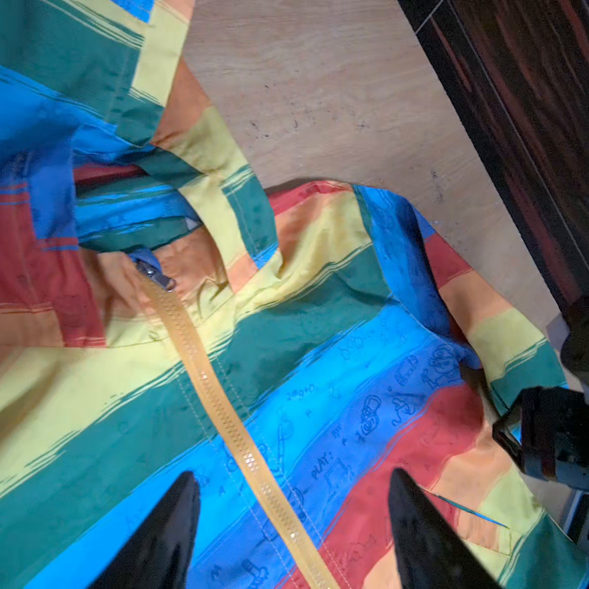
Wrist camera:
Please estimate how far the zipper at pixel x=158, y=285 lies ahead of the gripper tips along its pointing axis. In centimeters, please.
14.7 centimeters
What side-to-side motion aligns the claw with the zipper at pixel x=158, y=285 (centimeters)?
Left by 8.7 centimeters
